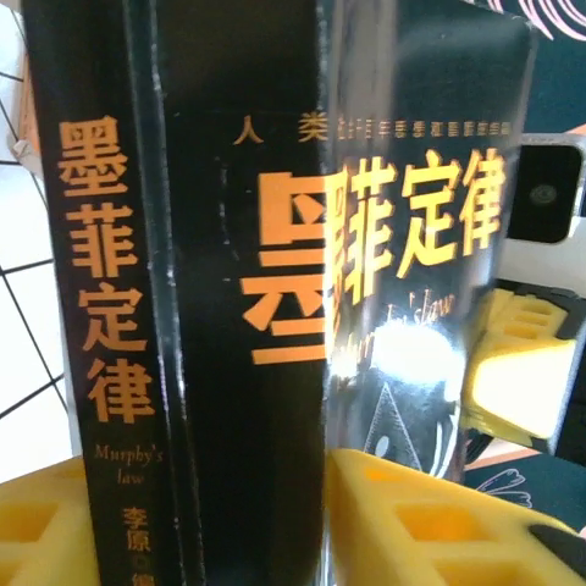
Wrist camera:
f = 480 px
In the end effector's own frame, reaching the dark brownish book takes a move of 0.3cm to the left, 6.5cm up and 1.1cm back.
